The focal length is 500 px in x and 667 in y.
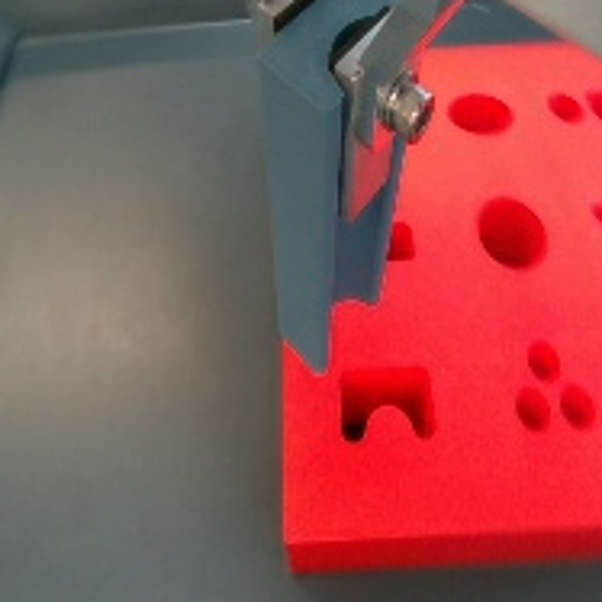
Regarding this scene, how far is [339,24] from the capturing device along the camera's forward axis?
12.3 cm

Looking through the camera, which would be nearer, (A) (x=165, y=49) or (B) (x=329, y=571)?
(B) (x=329, y=571)

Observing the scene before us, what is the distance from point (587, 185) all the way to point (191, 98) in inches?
10.92

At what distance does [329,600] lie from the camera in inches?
9.58

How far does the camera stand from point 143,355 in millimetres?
297

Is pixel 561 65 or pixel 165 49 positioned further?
pixel 165 49

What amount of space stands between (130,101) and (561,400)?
0.332 metres

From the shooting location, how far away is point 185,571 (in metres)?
0.250

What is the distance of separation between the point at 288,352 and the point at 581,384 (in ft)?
0.441

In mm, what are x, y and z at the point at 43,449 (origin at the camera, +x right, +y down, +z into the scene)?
(-140, 60, 276)

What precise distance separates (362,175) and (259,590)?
17.4 centimetres

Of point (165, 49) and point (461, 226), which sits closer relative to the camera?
point (461, 226)

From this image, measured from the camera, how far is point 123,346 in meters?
0.300

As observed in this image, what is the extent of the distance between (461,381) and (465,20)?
28.4cm

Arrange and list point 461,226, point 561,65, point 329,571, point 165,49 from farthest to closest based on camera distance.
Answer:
point 165,49, point 561,65, point 461,226, point 329,571

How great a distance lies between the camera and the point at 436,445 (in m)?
0.221

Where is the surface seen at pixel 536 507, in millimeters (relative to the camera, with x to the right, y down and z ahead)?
(97, 63, 209)

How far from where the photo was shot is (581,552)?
0.769ft

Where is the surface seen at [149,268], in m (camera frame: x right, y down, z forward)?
(-0.097, -0.016, 0.322)

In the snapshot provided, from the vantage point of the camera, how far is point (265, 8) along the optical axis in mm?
121

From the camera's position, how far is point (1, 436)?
0.279 metres

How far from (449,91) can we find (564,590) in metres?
0.214

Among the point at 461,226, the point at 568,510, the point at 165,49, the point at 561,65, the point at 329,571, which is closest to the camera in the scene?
the point at 568,510
